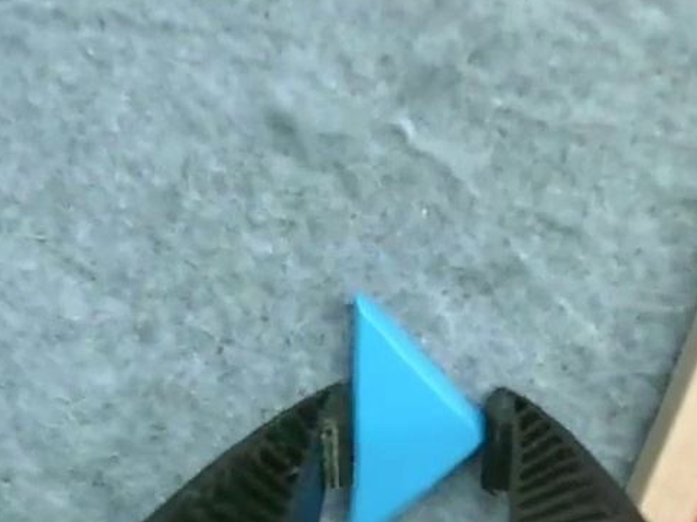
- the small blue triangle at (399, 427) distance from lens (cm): 11.1
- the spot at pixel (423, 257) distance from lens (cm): 11.8
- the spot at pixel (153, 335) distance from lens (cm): 13.0
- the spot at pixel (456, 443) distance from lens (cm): 10.9
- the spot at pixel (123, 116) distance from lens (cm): 12.8
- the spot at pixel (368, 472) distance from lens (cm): 11.3
